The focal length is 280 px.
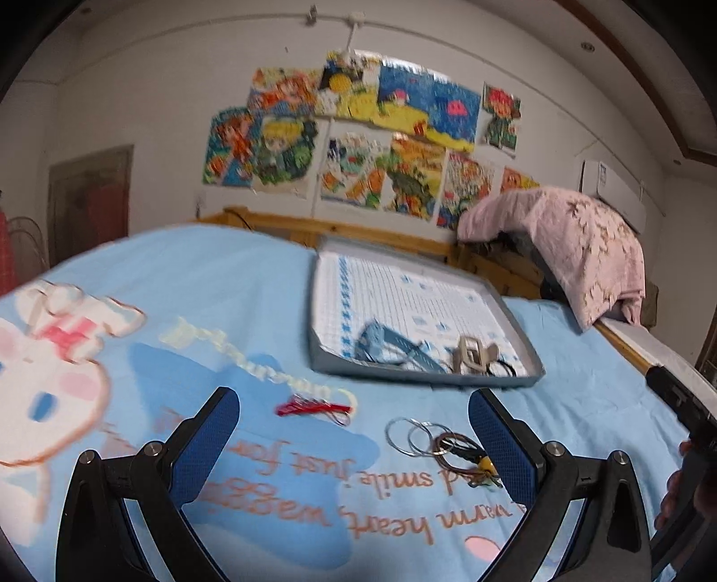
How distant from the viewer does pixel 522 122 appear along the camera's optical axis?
0.989 metres

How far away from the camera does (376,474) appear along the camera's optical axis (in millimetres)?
188

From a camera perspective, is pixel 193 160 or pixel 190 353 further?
pixel 193 160

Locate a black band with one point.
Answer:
[501, 368]

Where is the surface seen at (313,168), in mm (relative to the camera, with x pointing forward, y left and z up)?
(1066, 176, 619)

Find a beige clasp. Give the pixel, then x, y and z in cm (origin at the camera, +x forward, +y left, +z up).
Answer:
(470, 355), at (33.1, -15.0, -5.5)

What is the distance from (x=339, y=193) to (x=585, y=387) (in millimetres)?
1120

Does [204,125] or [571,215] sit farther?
[204,125]

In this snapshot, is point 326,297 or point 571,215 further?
point 571,215

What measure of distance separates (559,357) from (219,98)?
1520mm

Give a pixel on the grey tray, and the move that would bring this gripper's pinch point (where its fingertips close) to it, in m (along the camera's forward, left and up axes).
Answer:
(447, 379), offset (0.169, -0.108, -0.043)

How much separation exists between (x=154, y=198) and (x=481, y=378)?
1500mm

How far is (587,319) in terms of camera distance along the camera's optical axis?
461mm

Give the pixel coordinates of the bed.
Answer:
(251, 286)

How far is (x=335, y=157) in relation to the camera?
105.3 cm

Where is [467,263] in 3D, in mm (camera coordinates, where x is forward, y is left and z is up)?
(1183, -520, 223)

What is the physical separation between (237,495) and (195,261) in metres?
0.299

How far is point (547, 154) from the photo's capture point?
1064mm

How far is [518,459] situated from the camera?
0.064m

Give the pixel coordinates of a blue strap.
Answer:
[395, 347]

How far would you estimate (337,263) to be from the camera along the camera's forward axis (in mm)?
437

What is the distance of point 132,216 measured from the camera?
1.037 meters
